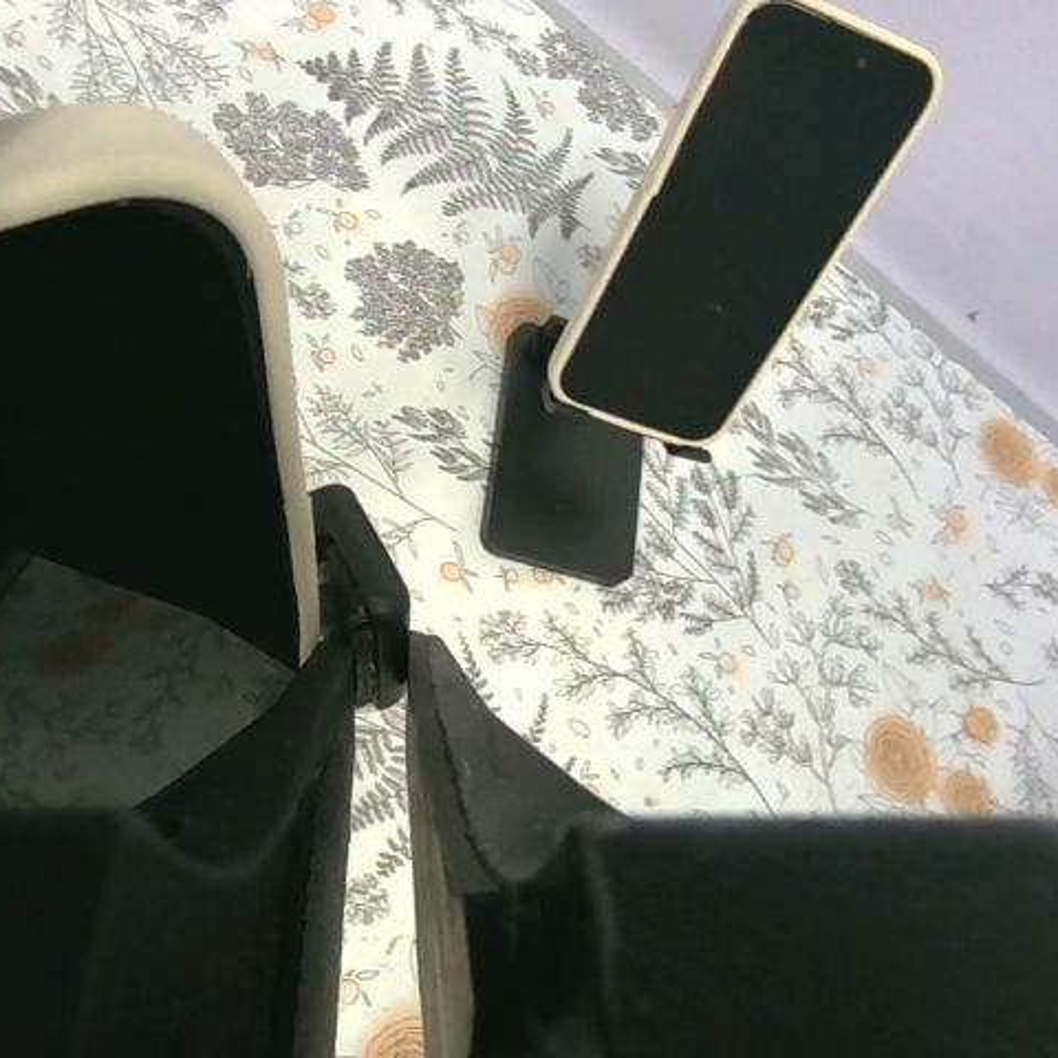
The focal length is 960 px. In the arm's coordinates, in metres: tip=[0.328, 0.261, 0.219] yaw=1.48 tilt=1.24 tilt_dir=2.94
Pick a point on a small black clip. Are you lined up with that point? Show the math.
Small black clip: at (364, 578)
Spot straight below the gripper: (383, 657)
Offset right in the image ≈ -0.009 m
Offset up in the image ≈ 0.006 m
Image right, in the arm's axes = (cos(yaw), sin(yaw)) = (cos(1.48), sin(1.48)) = (0.091, 0.996)
Image up, in the arm's axes = (-sin(yaw), cos(yaw)) = (-0.996, 0.091)
Move = offset right * image right + offset up * image up = -0.009 * (0.091, 0.996) + 0.006 * (-0.996, 0.091) = (-0.007, -0.008) m
Target = tip + move = (0.328, 0.261) + (-0.007, -0.008) = (0.321, 0.253) m
Distance to move = sqrt((-0.007)^2 + (-0.008)^2) = 0.011 m
Lined up (within 0.02 m)? 0.011 < 0.02, so yes
